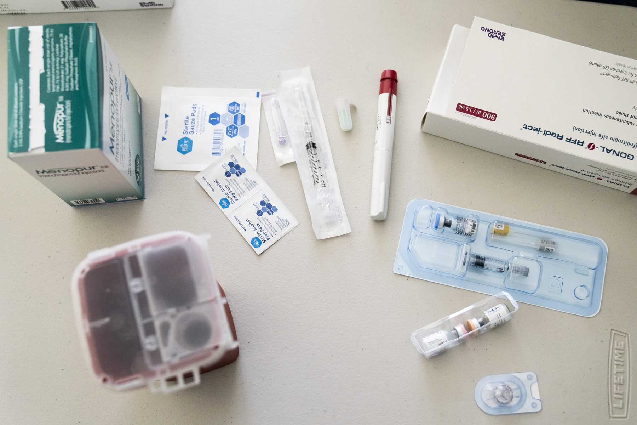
Estimate the true distance between the syringe in sterile wrapper located at [312, 152] and the blurred plastic container located at [153, 313]. Use mm. Roughly is fine. Number only. 235
In three-dimensional space, how far apart are the teal menopur box located at [73, 114] and the clear plastic vial case located at [503, 256] in mm? Roughly is fine. Number only. 423
For this image, determine the depth of the blurred plastic container located at [153, 313]. Use mm. Roughly is fine. Number only. 390
Along the viewing direction, how far away is the syringe in sterile wrapper located at [312, 152] in mm? Roughly is fine. Number only. 534
Please compare the white injection pen located at [383, 145] and the teal menopur box located at [73, 114] and say which is nearer to the camera. teal menopur box
How far from the camera would you say the clear plastic vial case located at [503, 256] is in mm? Roughly is fine. Number only. 514
How much is the distance from the white injection pen located at [383, 145] to the point at [442, 174] in mm? Roughly is fine. Number only. 70
How far is the point at [475, 206] located from the point at [322, 277] in mm? Roughly is fine. Number only. 175
